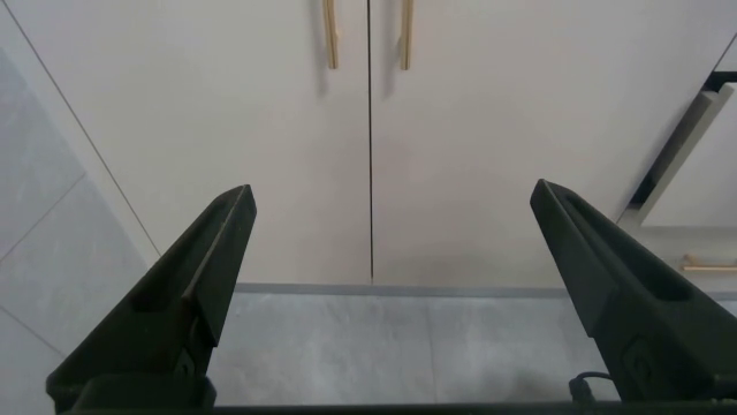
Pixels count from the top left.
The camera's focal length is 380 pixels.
**Question:** From the camera's point of view, is the surface at (437, 300) more than 60 inches away?
**Answer:** no

**Question:** Please compute the straight-line distance between the surface at (112, 272) and the surface at (437, 300).
**Answer:** It comes to 24.7 inches.

**Question:** What distance separates the surface at (387, 128) from the camera?
**Answer:** Maybe 19.3 inches.

**Question:** is the surface at (454, 138) further away than 30 inches from cam
**Answer:** no

**Question:** Tell me how far into the scene the surface at (112, 272) sits, measured from the camera.
**Answer:** Estimated at 24.6 inches.

**Question:** Find the real distance, not the image one, between the surface at (172, 31) and the surface at (553, 383).
**Answer:** I'd say 33.0 inches.

**Question:** i need the depth for the surface at (172, 31)
**Answer:** 16.3 inches from the camera.

**Question:** Which of the surface at (553, 383) and the surface at (689, 45) is at the front, depth-wise?
**Answer:** Looks like the surface at (689, 45).

